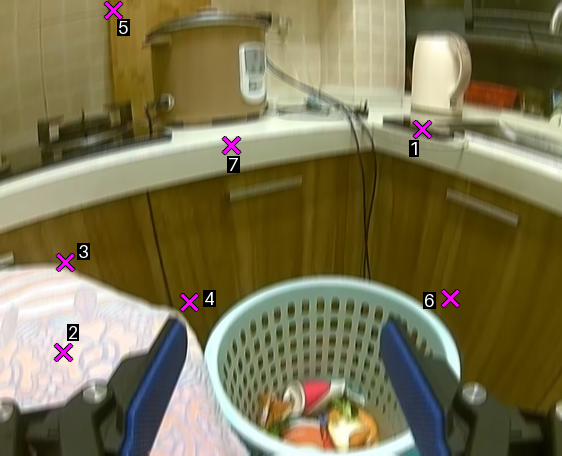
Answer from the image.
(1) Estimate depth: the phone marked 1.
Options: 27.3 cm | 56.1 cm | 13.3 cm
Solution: 56.1 cm
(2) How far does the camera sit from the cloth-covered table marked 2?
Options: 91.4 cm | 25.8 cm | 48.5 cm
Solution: 25.8 cm
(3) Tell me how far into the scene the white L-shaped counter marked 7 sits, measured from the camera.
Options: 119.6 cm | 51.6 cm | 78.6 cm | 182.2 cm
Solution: 51.6 cm
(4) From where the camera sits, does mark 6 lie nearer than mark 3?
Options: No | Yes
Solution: No
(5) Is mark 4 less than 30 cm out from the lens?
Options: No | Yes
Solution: No
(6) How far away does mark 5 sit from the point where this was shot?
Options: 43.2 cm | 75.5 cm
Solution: 75.5 cm
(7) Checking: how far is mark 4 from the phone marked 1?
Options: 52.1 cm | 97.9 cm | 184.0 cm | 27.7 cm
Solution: 52.1 cm
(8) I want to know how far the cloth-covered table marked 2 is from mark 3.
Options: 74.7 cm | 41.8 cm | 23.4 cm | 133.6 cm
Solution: 23.4 cm
